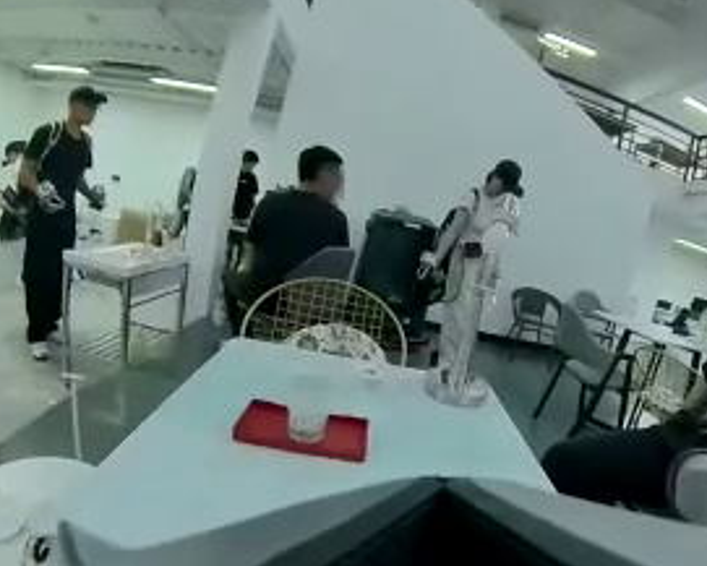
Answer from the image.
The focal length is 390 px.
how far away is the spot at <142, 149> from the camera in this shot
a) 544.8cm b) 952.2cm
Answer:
a)
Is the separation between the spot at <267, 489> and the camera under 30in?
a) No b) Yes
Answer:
b)
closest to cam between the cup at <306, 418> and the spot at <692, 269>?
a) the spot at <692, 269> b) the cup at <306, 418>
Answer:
b)
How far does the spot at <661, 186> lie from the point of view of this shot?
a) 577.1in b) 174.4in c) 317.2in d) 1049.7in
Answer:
b)
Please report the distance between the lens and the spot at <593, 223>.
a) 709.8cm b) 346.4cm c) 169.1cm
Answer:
b)
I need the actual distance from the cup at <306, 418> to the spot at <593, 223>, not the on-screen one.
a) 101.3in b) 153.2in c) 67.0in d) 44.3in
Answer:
b)
